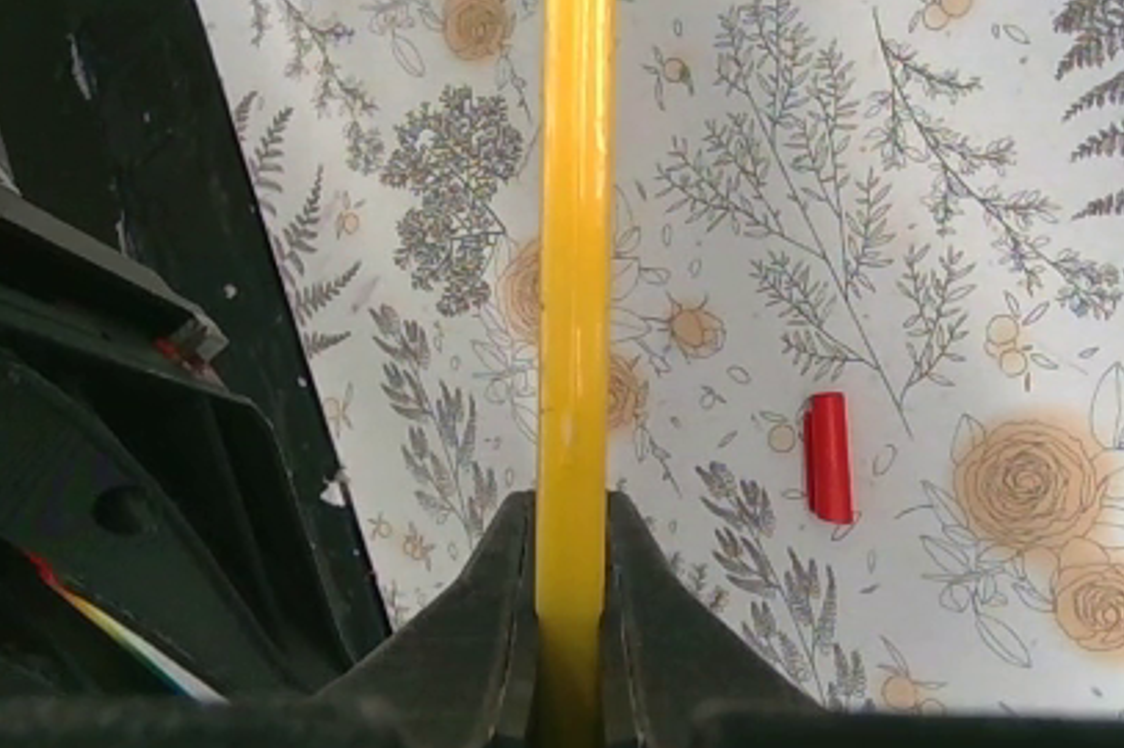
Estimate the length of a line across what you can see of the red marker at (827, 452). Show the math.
Physical size ≈ 4.1 cm
Endpoints: (823, 396), (832, 522)
Apparent size = √((832 - 823)² + (522 - 396)²) = 126 px
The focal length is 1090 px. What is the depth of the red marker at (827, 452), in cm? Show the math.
Depth = focal length × physical size / apparent size = 1090 × 4.1 / 126 = 35.5 cm
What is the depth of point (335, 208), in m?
0.427
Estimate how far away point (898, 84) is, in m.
0.347
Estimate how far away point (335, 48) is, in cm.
42.8
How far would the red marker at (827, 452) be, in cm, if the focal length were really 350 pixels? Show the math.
Depth = focal length × physical size / apparent size = 350 × 4.1 / 126 = 11.4 cm
